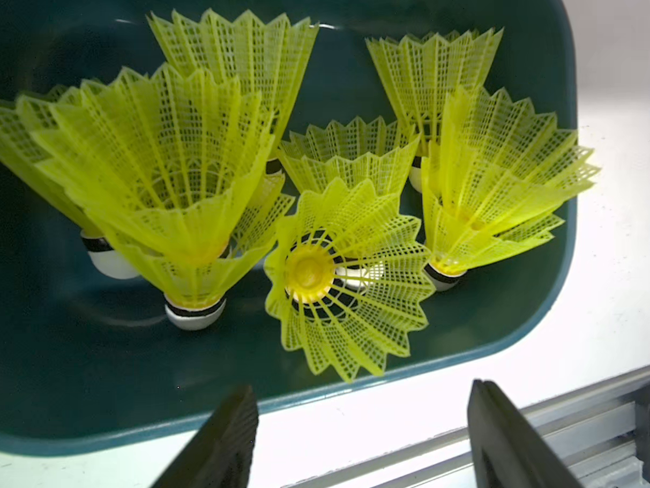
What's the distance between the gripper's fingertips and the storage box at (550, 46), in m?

approx. 0.150 m

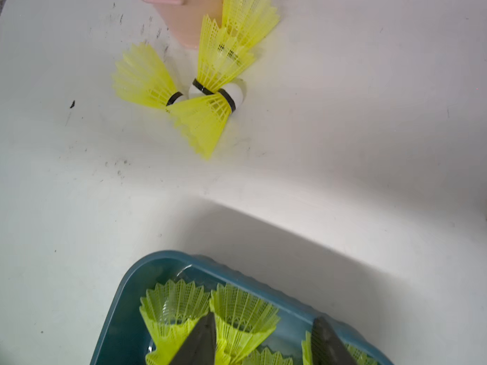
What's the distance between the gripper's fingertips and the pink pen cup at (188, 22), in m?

approx. 0.274 m

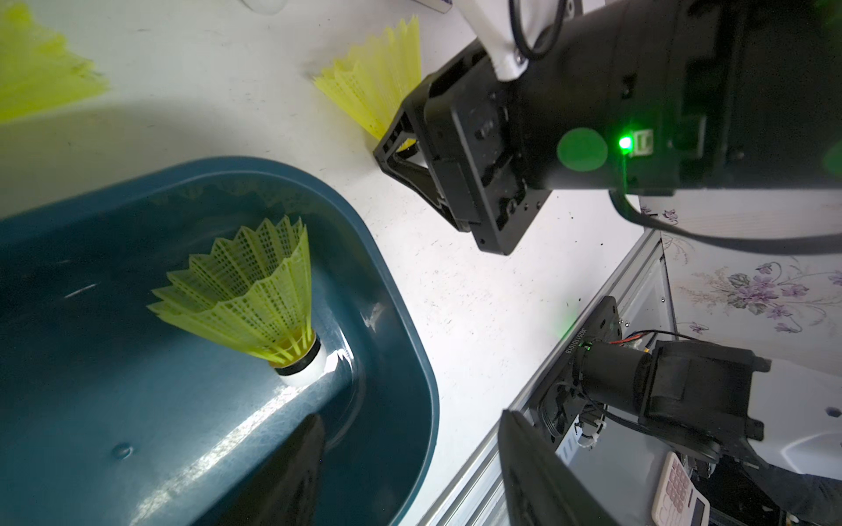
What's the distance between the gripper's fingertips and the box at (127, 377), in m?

approx. 0.132 m

